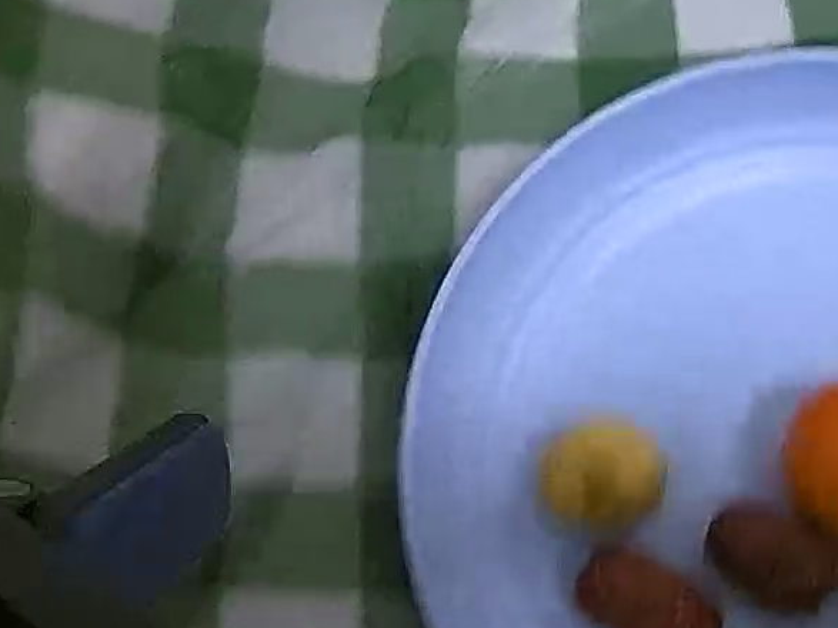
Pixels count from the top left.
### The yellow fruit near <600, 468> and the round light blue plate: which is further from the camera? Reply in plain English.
Out of the yellow fruit near <600, 468> and the round light blue plate, the one further from the camera is the round light blue plate.

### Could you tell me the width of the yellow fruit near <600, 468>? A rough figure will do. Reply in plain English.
To grasp the yellow fruit near <600, 468>, the gripper must open about 3 cm.

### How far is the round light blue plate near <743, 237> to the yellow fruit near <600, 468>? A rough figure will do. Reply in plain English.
Measured point to point, the round light blue plate near <743, 237> and the yellow fruit near <600, 468> are 7 cm apart.

